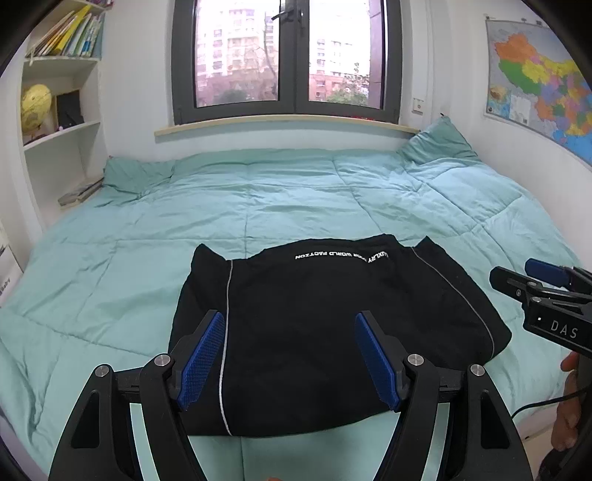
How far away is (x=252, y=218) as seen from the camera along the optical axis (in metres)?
0.631

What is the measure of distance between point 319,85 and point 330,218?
873 mm

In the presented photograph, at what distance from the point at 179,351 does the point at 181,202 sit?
73.9 centimetres

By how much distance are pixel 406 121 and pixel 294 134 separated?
2.306ft

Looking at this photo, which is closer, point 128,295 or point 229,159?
point 128,295

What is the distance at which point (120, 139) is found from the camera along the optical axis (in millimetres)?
801

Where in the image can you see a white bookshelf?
[91,92]

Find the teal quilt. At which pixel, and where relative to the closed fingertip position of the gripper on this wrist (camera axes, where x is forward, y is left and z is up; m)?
(259,200), offset (0.596, 0.108, 0.203)

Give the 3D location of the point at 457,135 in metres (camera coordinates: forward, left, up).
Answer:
(0.810, -0.821, 0.581)

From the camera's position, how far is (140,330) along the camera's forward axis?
320 millimetres

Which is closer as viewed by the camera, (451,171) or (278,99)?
(451,171)

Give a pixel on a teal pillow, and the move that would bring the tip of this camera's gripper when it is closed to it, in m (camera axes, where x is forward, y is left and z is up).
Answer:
(437,144), offset (0.769, -0.731, 0.579)

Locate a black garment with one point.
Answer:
[326, 326]

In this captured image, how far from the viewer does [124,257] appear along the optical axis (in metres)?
0.467

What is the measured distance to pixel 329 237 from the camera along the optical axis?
1.866ft

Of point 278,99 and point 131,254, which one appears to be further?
point 278,99

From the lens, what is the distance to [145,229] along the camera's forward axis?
56.6cm

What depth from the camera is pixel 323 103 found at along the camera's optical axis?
1044 millimetres

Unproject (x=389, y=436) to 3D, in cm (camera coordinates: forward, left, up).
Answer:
(19.4, -11.8, -22.5)

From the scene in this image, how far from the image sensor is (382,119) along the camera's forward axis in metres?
1.132

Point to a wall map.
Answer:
(537,81)

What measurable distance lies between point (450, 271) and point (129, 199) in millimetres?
1059
